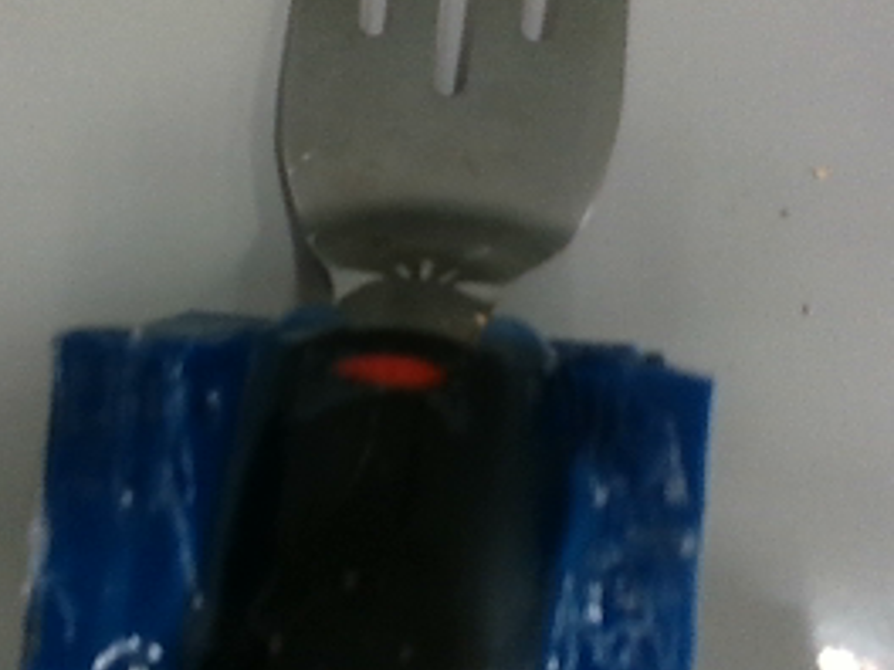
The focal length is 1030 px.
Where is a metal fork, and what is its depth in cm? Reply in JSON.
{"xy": [441, 109], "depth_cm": 12.9}
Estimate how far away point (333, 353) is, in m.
0.09
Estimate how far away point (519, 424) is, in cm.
8.3
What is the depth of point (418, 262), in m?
0.12
